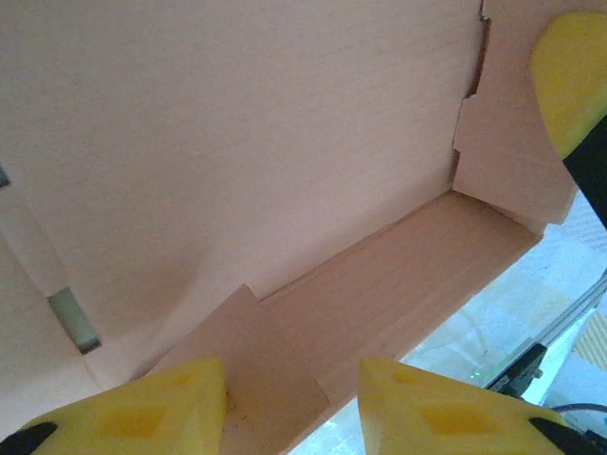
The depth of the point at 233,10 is 8.2 cm.
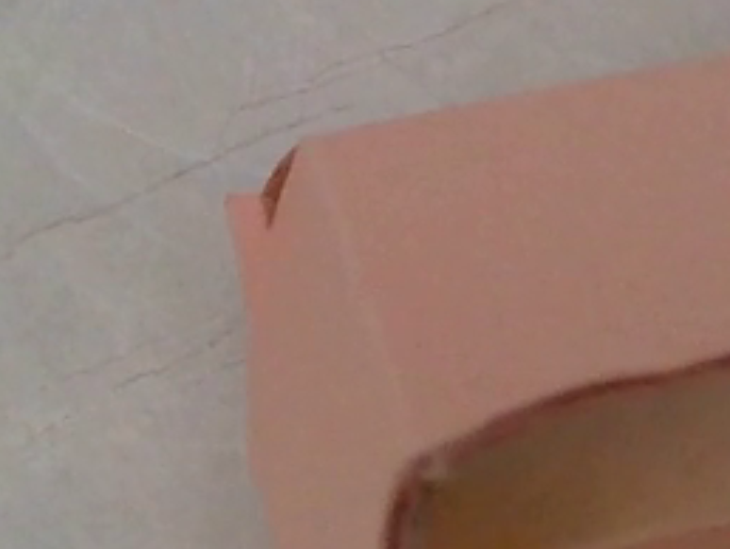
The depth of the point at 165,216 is 20.3 cm.
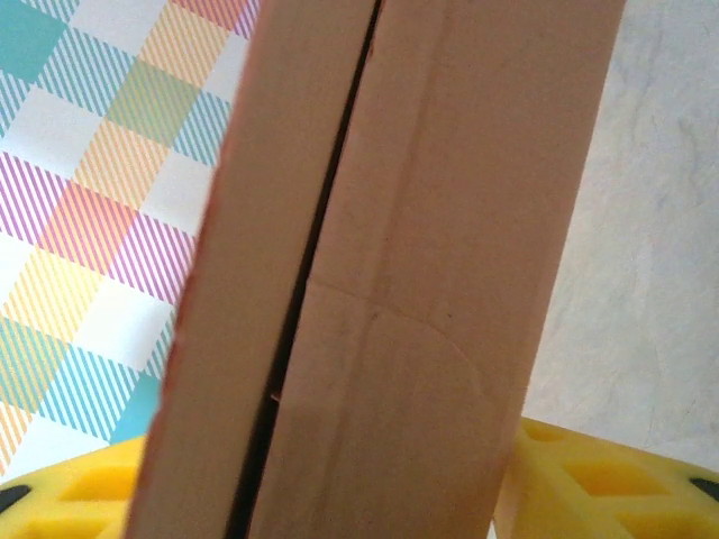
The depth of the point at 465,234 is 6.9 cm.
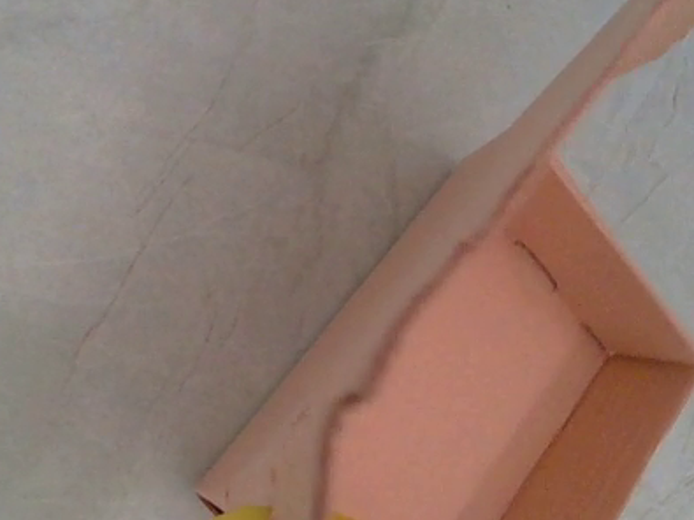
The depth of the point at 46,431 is 18.3 cm.
